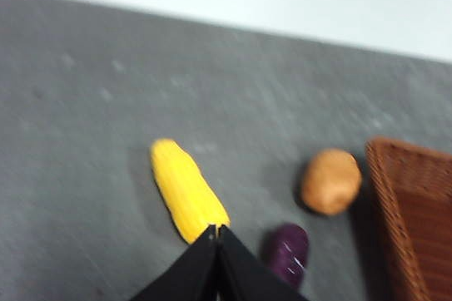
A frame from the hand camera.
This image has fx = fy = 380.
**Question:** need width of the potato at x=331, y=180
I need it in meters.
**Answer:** roughly 0.059 meters

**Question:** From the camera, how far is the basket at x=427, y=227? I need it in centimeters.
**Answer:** Roughly 45.7 centimeters.

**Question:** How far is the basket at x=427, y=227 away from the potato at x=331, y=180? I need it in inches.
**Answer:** Somewhere around 6.2 inches.

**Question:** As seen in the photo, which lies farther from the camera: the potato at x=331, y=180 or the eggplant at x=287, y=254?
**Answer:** That would be the potato.

